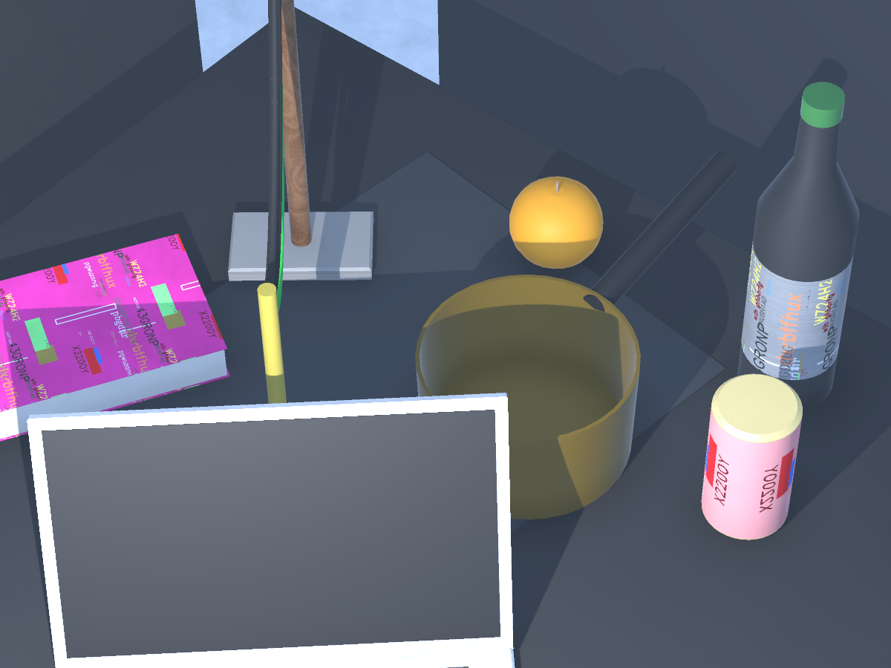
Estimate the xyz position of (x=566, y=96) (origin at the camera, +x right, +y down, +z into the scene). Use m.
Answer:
(0.122, -0.240, 2.450)

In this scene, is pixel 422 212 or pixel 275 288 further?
pixel 422 212

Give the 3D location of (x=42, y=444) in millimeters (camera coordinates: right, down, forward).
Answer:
(-277, 76, 1672)

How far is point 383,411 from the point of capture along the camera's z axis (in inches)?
65.87

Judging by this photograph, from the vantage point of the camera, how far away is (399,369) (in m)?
1.955

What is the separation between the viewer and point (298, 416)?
5.485ft

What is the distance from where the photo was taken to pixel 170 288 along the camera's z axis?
1.972m

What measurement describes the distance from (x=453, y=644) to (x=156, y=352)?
35.7 centimetres

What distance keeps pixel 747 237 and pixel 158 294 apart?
0.683m

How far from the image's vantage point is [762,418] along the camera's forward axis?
1.757 metres

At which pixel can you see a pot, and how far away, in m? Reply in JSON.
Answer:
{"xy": [557, 363], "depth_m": 1.952}

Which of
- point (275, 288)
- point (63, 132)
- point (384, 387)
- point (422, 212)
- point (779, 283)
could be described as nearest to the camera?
point (275, 288)

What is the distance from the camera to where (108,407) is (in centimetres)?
192.8

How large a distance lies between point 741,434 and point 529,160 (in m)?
0.455

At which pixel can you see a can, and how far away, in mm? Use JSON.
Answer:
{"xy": [751, 456], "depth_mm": 1759}

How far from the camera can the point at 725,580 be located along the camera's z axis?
181.0 cm

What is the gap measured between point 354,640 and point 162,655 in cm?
13.8

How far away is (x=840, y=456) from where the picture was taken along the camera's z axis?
189.0 cm

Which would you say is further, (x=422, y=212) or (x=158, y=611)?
(x=422, y=212)
